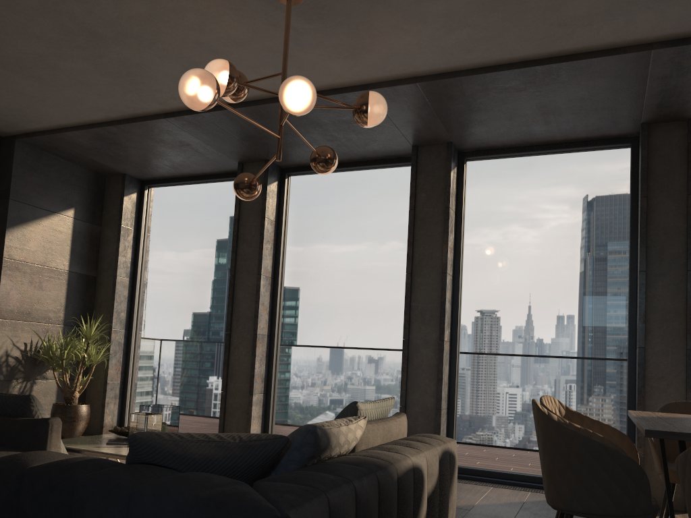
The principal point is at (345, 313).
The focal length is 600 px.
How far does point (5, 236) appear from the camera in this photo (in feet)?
19.3

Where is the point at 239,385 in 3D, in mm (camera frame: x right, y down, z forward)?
(-1079, 730, 6049)

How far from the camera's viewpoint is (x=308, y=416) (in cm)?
601

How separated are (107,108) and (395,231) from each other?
282 centimetres

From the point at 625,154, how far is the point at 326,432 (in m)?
4.24

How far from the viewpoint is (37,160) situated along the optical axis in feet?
20.3

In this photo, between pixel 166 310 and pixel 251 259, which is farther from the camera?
pixel 166 310

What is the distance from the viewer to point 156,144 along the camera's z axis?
5.89m

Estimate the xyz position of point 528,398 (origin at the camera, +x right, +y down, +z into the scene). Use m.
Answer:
(1.59, 0.74, 5.20)

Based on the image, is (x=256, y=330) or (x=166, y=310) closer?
(x=256, y=330)

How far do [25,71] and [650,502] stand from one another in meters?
5.04

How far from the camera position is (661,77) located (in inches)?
160

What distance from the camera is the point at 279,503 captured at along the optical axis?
1.53 metres

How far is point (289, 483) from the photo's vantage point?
175 cm

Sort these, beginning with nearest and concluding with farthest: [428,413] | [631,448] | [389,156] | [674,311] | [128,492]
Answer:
[128,492]
[631,448]
[674,311]
[428,413]
[389,156]

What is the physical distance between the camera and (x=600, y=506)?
2363 mm

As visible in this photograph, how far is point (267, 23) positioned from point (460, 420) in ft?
11.8

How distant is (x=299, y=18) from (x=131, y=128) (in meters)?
2.49

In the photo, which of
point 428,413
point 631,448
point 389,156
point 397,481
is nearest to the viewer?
point 397,481

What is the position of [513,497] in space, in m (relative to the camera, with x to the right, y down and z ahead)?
(1.30, 1.41, 4.58)

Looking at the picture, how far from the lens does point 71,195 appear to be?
6610 millimetres

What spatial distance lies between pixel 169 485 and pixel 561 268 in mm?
4367
